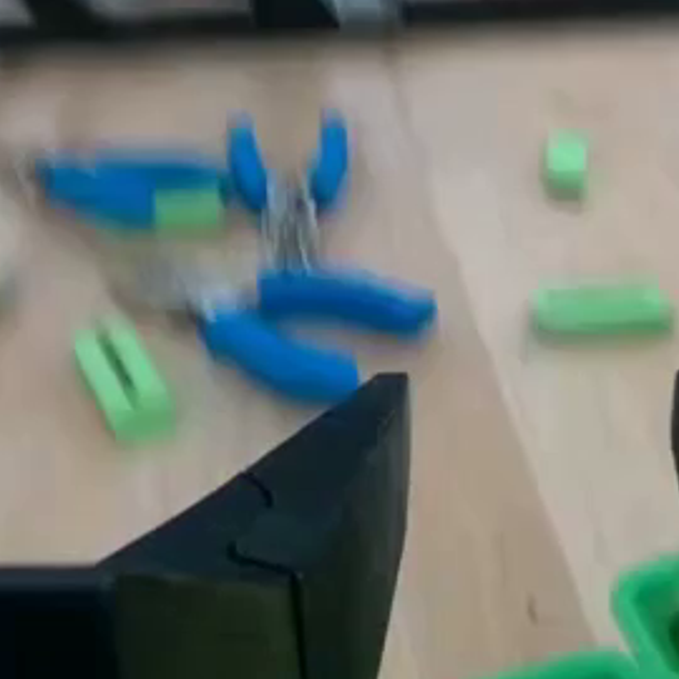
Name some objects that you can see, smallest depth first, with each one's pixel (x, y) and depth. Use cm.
- green block: [124, 380]; 29.2 cm
- blue-handled pliers: [242, 330]; 30.1 cm
- green block: [617, 308]; 32.8 cm
- blue-handled pliers: [126, 189]; 36.6 cm
- blue-handled pliers: [290, 209]; 37.8 cm
- green block: [199, 209]; 38.3 cm
- green block: [567, 154]; 44.0 cm

